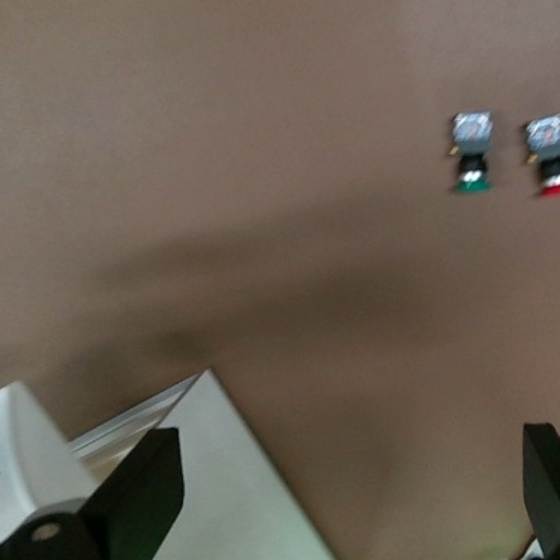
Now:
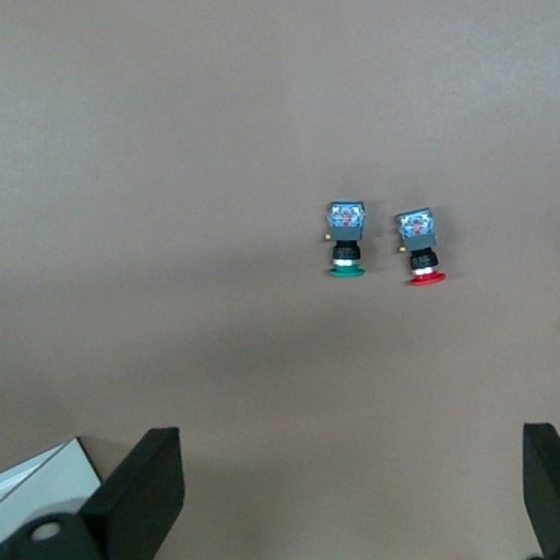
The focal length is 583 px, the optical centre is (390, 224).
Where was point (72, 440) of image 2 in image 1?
[206, 370]
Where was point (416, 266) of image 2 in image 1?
[546, 176]
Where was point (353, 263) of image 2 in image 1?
[481, 177]
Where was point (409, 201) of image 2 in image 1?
[536, 109]
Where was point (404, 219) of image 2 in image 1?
[534, 127]
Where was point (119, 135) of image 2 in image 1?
[230, 61]
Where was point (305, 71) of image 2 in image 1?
out of view
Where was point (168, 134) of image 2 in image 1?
[281, 55]
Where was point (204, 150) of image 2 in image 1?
[319, 70]
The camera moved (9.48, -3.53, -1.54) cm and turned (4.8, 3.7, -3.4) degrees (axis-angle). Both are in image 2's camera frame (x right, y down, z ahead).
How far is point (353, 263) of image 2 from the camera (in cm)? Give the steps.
Same point in image 1: (481, 177)
Lens distortion: small
With the camera's turn undone = (481, 177) rotated by (-4.8, -3.7, 3.4) degrees = (444, 230)
Parallax in x = 444 − 353 = 91 px
Pixels from centre = 444 − 390 = 54 px
Depth = (focal length × move right − pixels from centre × move ahead) ÷ parallax = (583 × 9.48 − 54 × (-1.54)) ÷ 91 = (5526.84 − (-83.16)) ÷ 91 = 5610 ÷ 91 = 61.6 cm
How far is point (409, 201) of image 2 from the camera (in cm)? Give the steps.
Same point in image 1: (536, 109)
Lens distortion: small
With the camera's turn undone = (536, 109) rotated by (-4.8, -3.7, 3.4) degrees = (500, 168)
Parallax in x = 500 − 409 = 91 px
Pixels from centre = 500 − 390 = 110 px
Depth = (focal length × move right − pixels from centre × move ahead) ÷ parallax = (583 × 9.48 − 110 × (-1.54)) ÷ 91 = (5526.84 − (-169.4)) ÷ 91 = 5696.24 ÷ 91 = 62.6 cm
